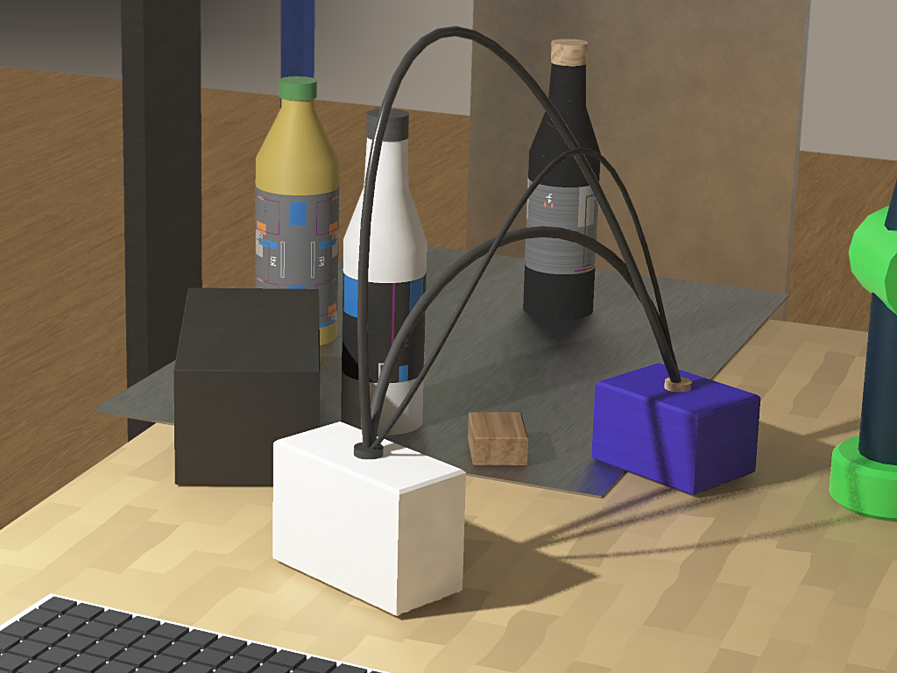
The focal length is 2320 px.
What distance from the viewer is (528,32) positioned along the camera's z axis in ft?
12.885

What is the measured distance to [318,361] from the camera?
5.162 ft

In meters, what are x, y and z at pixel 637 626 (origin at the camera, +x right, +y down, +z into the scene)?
(0.113, 0.173, 1.383)

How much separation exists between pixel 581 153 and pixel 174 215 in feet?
6.044

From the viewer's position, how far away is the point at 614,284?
6.762 feet

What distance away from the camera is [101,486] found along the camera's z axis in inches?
61.88

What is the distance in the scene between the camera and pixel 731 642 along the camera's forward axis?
4.476 feet

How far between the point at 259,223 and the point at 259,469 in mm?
331

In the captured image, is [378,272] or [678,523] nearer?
[678,523]

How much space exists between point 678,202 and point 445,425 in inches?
89.49

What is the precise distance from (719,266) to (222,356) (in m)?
2.431

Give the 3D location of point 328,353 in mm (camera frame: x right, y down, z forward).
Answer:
(-96, 14, 1853)

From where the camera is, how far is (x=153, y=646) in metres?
1.300

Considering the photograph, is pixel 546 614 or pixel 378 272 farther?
pixel 378 272

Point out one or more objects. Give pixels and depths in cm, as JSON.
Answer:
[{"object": "block", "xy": [497, 439], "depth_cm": 161.8}, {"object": "bottle", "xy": [386, 284], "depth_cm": 164.2}]

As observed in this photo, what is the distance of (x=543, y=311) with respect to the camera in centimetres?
195.7

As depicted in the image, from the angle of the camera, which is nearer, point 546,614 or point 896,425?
point 546,614

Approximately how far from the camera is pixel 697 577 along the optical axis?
1.455 meters
